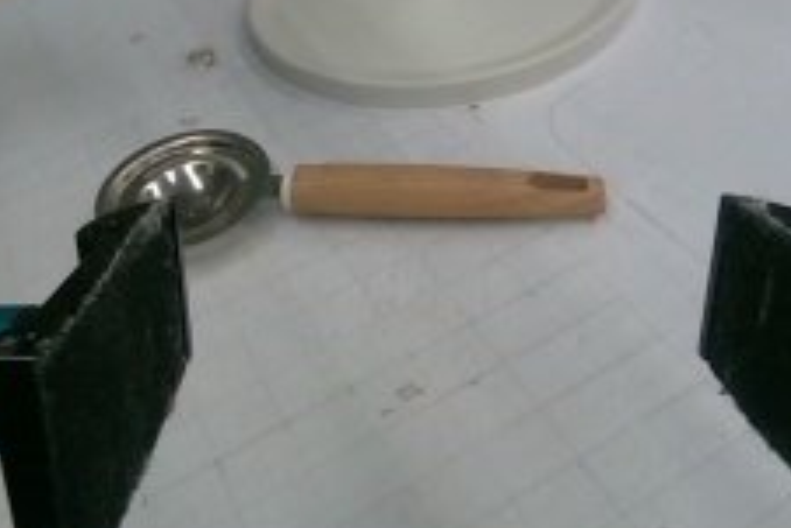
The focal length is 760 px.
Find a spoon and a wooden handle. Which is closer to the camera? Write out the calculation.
Spoon: pixel (201, 169), depth: about 32.7 cm
Wooden handle: pixel (421, 190), depth: about 28.6 cm
Comparison: 28.6 < 32.7
Closer to the camera: wooden handle
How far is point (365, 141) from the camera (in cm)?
33.8
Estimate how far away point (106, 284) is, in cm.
7.7
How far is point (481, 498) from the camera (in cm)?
21.8
